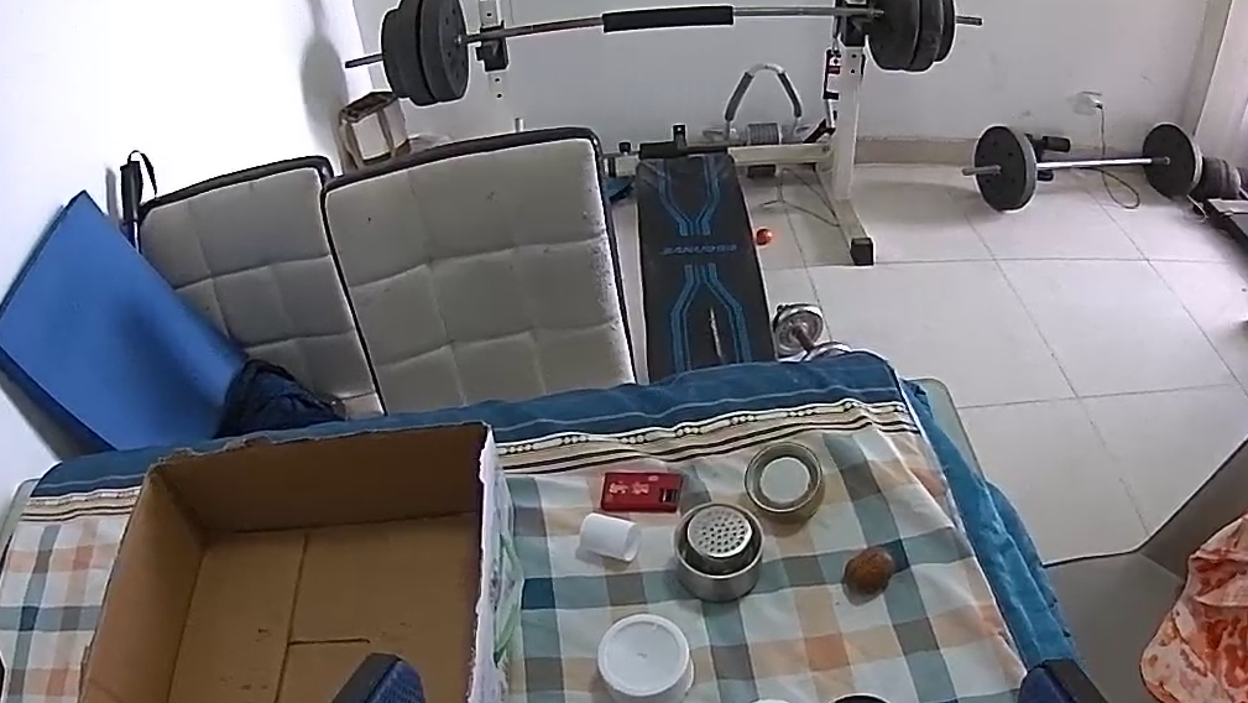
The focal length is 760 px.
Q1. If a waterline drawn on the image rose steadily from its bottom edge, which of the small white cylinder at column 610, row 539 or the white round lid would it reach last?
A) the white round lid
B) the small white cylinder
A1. B)

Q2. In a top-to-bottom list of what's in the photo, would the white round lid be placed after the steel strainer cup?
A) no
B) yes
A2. B)

